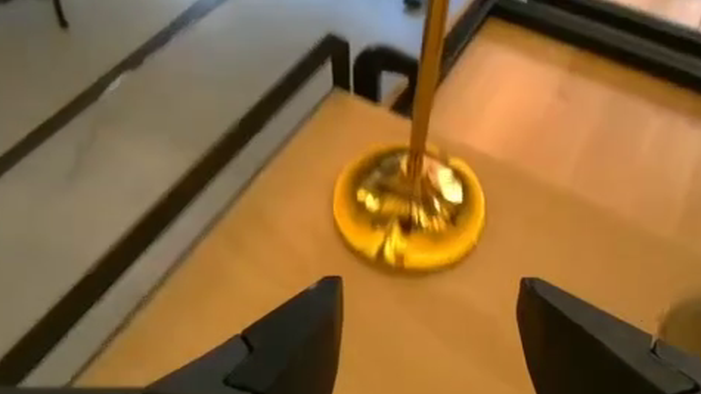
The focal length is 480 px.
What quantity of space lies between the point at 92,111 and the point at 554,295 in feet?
5.936

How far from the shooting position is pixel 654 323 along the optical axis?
7.14 inches

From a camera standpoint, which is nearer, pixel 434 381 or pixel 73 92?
pixel 434 381

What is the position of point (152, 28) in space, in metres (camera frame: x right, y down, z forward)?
(-0.744, -0.634, 1.879)

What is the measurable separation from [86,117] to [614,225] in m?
1.743

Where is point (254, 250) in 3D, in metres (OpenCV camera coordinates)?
(-0.040, 0.023, 0.205)

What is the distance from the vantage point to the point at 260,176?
22.5cm

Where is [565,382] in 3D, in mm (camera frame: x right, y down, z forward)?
(37, 32, 79)

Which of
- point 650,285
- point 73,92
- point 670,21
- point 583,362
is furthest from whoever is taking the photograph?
point 73,92

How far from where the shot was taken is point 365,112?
0.248 meters

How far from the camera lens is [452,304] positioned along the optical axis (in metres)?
0.188

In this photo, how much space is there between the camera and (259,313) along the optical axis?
7.50 inches

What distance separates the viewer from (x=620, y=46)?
1.573 feet

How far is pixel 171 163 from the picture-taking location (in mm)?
1517

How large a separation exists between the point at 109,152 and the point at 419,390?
1.586 m

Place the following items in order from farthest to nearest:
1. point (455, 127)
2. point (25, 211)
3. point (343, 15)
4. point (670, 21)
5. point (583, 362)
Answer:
1. point (343, 15)
2. point (25, 211)
3. point (670, 21)
4. point (455, 127)
5. point (583, 362)

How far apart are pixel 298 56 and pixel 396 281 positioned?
169.5 centimetres

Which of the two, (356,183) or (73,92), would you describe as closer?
(356,183)

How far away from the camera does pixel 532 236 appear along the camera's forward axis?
205mm

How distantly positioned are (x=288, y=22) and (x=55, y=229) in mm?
1091

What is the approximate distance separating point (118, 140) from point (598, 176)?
4.954 feet

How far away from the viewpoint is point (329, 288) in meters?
0.097

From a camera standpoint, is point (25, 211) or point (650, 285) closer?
point (650, 285)
